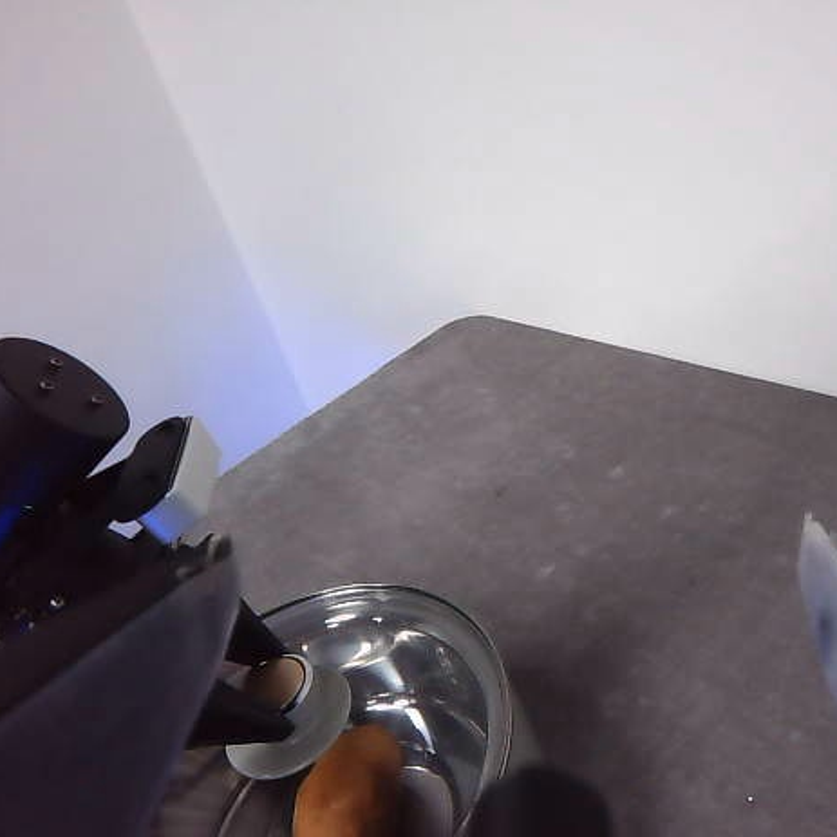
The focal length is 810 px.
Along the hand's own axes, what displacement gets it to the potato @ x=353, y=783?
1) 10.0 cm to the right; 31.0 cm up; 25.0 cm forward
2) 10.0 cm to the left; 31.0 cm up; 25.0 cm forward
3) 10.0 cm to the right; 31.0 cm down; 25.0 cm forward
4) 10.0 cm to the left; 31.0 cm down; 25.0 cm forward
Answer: 4) 10.0 cm to the left; 31.0 cm down; 25.0 cm forward
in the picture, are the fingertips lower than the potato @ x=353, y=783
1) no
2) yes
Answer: 1) no
